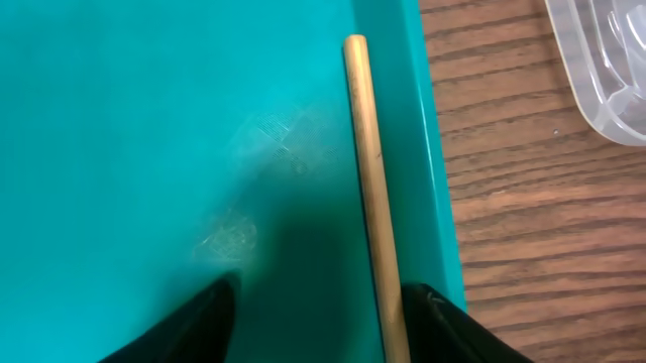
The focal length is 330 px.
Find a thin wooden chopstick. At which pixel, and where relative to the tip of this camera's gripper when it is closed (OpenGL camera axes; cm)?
[368,172], offset (1.5, 3.7, -0.8)

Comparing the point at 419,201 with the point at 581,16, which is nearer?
the point at 419,201

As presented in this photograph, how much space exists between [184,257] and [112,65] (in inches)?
2.58

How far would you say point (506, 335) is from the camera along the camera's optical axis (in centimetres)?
10.9

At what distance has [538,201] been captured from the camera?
11.3 cm

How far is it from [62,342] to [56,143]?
60 millimetres

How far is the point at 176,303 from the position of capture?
0.10 metres

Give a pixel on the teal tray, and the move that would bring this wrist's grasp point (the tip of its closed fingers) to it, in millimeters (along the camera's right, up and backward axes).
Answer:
[151,120], offset (-53, 53, -8)

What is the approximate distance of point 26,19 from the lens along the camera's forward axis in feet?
0.34

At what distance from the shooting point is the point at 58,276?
9.8cm

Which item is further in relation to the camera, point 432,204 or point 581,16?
point 581,16

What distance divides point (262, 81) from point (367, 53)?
3.5 cm

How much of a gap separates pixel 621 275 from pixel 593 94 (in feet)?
0.21

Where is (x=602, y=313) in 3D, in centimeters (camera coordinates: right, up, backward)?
(9.6, -4.5, -11.2)

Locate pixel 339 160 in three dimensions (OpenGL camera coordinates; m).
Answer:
(0.005, 0.007, -0.106)

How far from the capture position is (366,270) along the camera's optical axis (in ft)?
0.34

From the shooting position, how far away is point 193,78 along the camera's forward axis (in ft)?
0.34

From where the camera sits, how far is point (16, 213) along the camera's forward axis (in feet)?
0.32
